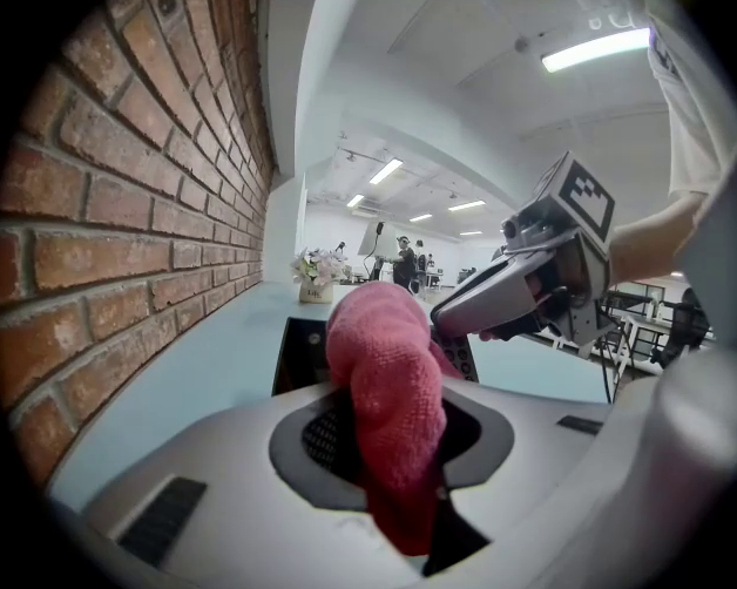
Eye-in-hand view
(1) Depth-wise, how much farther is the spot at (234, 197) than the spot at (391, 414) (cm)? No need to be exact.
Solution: 37 cm
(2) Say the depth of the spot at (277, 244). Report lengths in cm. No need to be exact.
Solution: 97 cm
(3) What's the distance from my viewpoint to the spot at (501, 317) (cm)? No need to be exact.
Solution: 11 cm
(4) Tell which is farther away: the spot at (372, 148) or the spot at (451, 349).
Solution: The spot at (372, 148)
